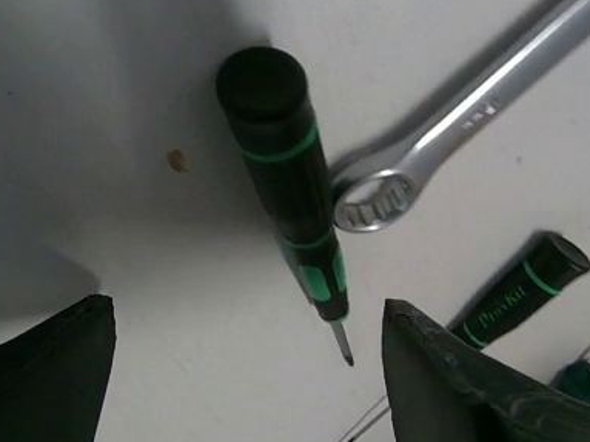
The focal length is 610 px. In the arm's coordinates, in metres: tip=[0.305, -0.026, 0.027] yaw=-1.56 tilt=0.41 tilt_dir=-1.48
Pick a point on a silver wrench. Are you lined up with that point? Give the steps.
Silver wrench: at (526, 66)
Where the gripper would land: (223, 263)
Error right in the image: about 0.075 m
Error up in the image: about 0.044 m
Image right, in the arm's axes = (cos(yaw), sin(yaw)) = (cos(-1.56), sin(-1.56)) = (0.011, -1.000)
Image up, in the arm's axes = (-sin(yaw), cos(yaw)) = (1.000, 0.011)
Move = error right * image right + error up * image up = 0.075 * (0.011, -1.000) + 0.044 * (1.000, 0.011) = (0.045, -0.075) m
Target = tip + move = (0.305, -0.026) + (0.045, -0.075) = (0.350, -0.101) m
Distance to move = sqrt(0.045^2 + (-0.075)^2) = 0.087 m
Lined up (within 0.02 m)? 0.087 >= 0.02, so no
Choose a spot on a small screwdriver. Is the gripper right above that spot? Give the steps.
Small screwdriver: at (287, 190)
Where the gripper would land: (223, 263)
Error right in the image: about 0.010 m
Error up in the image: about 0.036 m
Image right, in the arm's axes = (cos(yaw), sin(yaw)) = (cos(-1.56), sin(-1.56)) = (0.011, -1.000)
Image up, in the arm's axes = (-sin(yaw), cos(yaw)) = (1.000, 0.011)
Move = error right * image right + error up * image up = 0.010 * (0.011, -1.000) + 0.036 * (1.000, 0.011) = (0.036, -0.010) m
Target = tip + move = (0.305, -0.026) + (0.036, -0.010) = (0.341, -0.036) m
Distance to move = sqrt(0.036^2 + (-0.010)^2) = 0.037 m
Lined up (within 0.02 m)? 0.037 >= 0.02, so no
